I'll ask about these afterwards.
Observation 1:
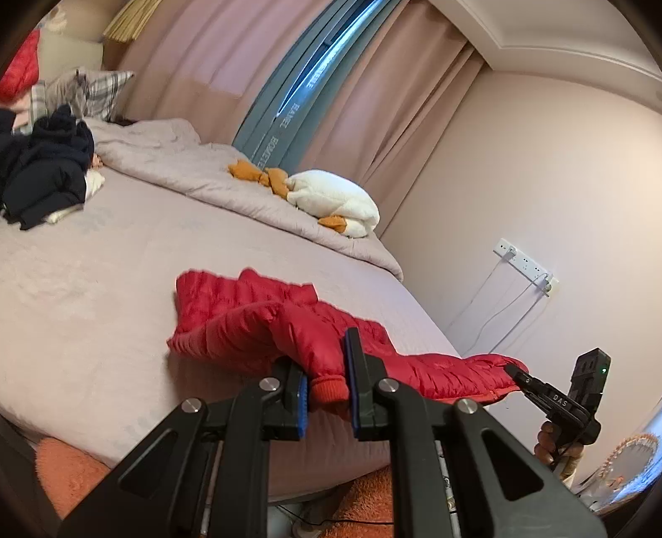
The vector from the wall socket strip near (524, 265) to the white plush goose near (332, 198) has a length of 98.7 cm.
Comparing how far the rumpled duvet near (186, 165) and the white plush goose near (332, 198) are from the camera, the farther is the white plush goose.
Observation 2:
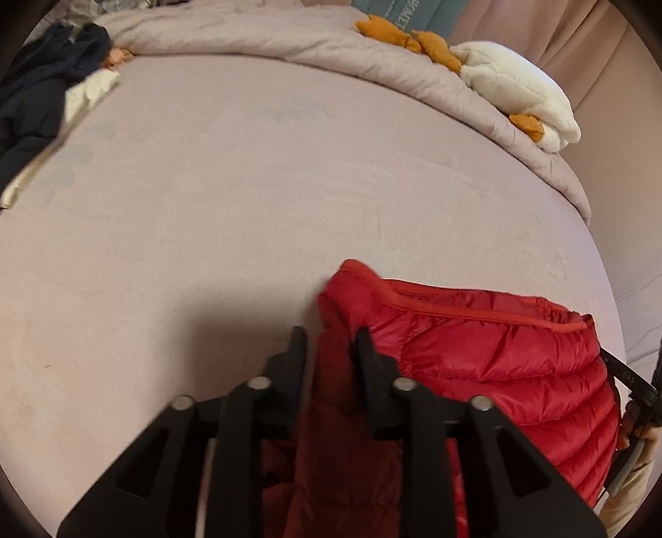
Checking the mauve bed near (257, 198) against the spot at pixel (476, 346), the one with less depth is the spot at pixel (476, 346).
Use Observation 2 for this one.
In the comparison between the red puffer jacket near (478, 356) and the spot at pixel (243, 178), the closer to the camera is the red puffer jacket near (478, 356).
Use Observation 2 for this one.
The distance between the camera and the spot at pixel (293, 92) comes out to 29.9 cm.
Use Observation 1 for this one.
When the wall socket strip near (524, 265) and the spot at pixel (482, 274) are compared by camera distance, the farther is the spot at pixel (482, 274).
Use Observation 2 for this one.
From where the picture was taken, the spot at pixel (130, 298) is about 12.9 cm away.
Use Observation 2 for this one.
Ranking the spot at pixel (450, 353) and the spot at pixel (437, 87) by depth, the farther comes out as the spot at pixel (437, 87).
